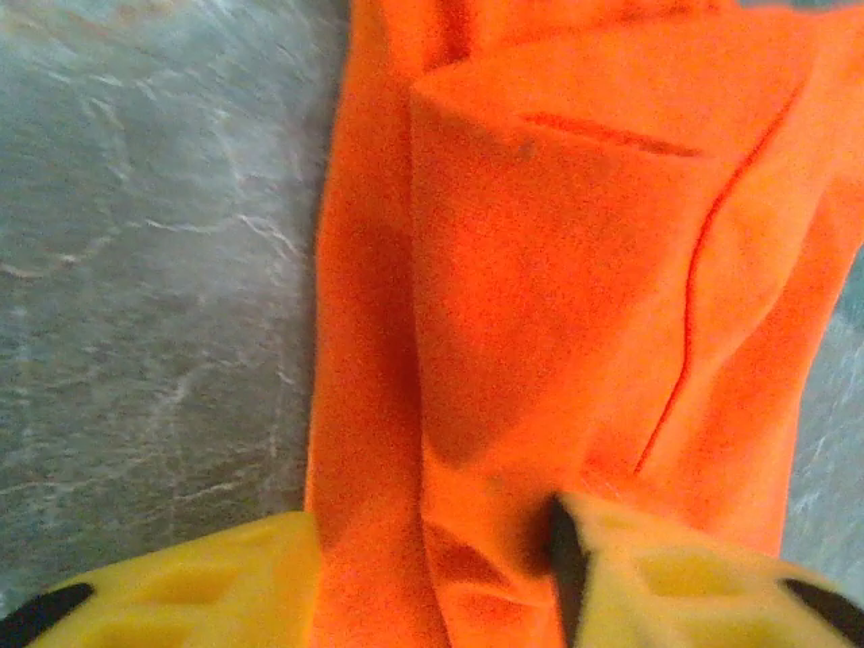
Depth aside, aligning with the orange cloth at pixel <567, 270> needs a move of 2.4 centimeters right and 3.9 centimeters up.
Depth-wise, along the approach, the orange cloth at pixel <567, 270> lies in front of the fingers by 2.1 centimeters.
